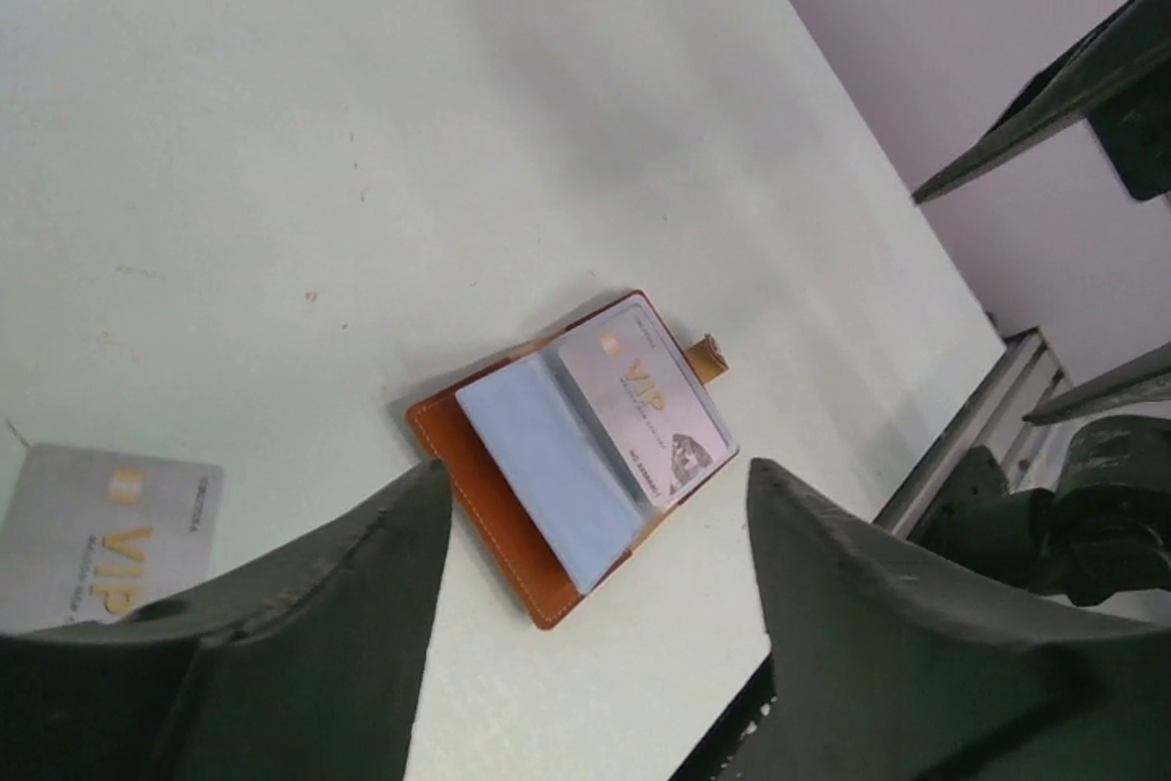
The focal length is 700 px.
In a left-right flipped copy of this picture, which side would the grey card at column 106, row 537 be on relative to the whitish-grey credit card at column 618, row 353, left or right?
right
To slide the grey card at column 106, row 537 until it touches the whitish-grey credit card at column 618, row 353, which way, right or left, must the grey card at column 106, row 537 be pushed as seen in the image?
right
